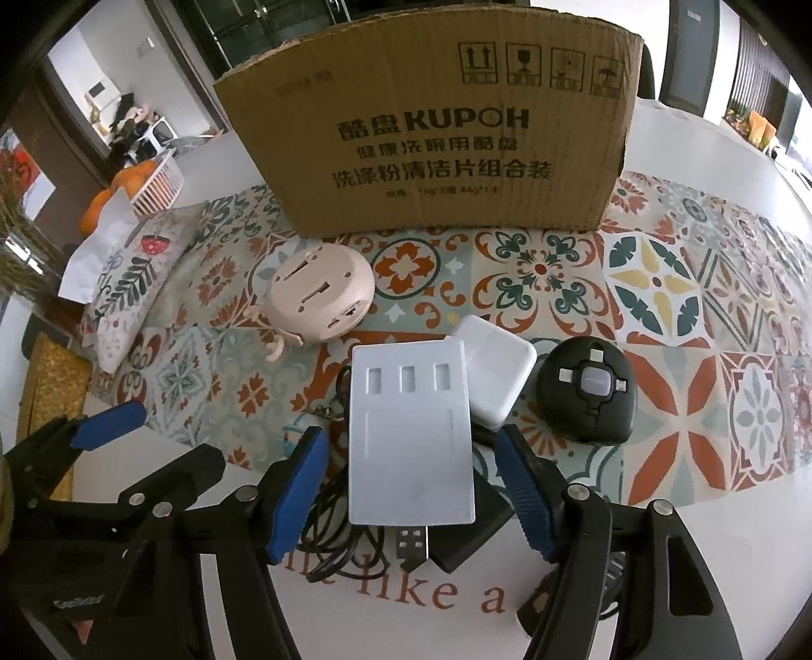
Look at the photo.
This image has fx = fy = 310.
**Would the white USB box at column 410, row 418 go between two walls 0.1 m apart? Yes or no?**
Yes

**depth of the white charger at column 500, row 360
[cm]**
13.9

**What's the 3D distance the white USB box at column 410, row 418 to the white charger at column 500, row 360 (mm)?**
51

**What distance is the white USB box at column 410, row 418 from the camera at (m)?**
0.118

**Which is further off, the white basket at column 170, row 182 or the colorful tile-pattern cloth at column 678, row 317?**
white basket

